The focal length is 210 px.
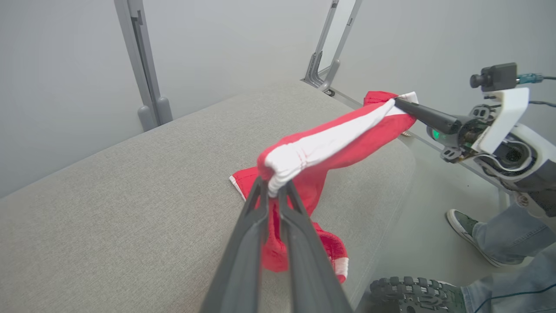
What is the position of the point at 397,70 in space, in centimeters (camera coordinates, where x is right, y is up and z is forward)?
(58.9, 47.0, 102.4)

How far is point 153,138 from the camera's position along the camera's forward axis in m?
0.43

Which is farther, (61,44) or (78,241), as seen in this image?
(61,44)

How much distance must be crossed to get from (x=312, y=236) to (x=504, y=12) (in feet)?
3.86

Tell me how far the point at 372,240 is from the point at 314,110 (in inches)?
15.46

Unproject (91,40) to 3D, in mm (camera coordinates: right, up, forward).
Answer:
(-431, 291, 467)

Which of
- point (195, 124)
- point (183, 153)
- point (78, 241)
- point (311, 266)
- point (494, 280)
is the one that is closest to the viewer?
point (311, 266)

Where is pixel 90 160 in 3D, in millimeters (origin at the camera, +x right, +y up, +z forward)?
(-336, 10, 370)

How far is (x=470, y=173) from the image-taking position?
44.94 inches

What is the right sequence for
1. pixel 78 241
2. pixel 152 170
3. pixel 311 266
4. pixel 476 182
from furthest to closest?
pixel 476 182
pixel 152 170
pixel 78 241
pixel 311 266

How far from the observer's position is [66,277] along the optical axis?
248mm

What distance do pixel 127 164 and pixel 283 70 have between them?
38.74 inches

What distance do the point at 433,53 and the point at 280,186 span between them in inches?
46.15

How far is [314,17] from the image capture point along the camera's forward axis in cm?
107.8

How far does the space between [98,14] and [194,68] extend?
1.017 ft

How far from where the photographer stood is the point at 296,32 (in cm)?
104.2

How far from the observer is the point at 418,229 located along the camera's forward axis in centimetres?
81.4

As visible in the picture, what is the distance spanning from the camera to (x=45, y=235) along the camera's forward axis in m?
0.27

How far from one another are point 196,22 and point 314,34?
0.75m

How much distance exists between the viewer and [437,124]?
0.860 ft

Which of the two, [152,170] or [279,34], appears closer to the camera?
[152,170]

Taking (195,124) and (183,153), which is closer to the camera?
(183,153)

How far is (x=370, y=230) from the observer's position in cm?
40.3
